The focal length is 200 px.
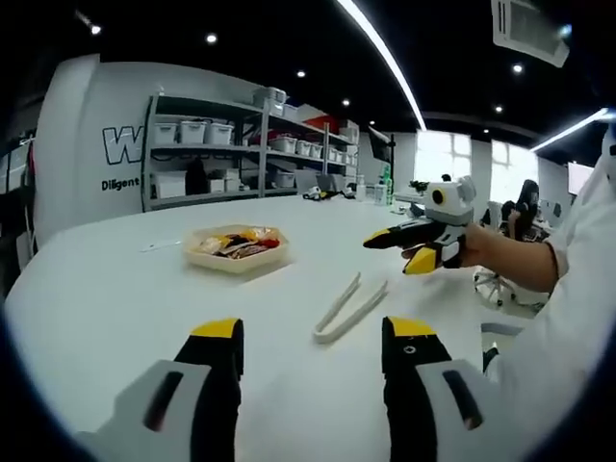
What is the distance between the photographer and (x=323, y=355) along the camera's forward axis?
15.9 cm

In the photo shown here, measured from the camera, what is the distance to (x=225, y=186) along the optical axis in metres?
2.435

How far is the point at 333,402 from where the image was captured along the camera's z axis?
0.109 meters

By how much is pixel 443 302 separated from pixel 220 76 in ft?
11.622

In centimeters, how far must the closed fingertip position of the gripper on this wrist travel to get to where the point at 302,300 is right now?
12.7

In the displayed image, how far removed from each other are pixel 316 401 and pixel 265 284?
0.189 meters

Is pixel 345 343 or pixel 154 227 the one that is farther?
pixel 154 227

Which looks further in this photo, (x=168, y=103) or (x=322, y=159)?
(x=322, y=159)

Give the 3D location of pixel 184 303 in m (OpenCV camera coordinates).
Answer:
(-0.160, 0.091, 0.205)

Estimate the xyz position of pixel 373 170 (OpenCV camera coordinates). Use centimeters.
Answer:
(156.3, -153.3, 486.6)

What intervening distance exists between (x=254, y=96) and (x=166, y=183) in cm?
184.2

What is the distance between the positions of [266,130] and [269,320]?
2.619 m

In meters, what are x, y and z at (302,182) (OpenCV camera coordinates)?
(-0.133, -0.652, 2.677)

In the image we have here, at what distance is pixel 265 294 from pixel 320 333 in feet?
0.346

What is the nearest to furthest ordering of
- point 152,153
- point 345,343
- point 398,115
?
point 345,343 < point 152,153 < point 398,115

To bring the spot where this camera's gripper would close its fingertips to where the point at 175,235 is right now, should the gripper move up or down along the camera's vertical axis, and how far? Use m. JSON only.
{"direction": "up", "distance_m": 0.039}

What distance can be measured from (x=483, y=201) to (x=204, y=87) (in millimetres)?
6091

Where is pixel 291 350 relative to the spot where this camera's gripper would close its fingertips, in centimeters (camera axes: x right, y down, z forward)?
(-1.7, 5.9, 3.9)

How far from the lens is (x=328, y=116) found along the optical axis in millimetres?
4045

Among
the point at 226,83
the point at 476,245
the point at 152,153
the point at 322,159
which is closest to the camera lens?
the point at 476,245

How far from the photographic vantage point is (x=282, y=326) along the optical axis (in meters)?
0.196

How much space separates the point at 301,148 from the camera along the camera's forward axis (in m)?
3.110

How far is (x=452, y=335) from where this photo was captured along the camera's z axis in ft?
0.551

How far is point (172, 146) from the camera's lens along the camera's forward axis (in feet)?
5.002

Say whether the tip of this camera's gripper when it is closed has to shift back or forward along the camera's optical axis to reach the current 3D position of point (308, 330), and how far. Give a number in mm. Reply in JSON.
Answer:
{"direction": "forward", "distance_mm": 68}

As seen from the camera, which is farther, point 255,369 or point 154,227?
point 154,227

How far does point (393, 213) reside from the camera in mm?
1010
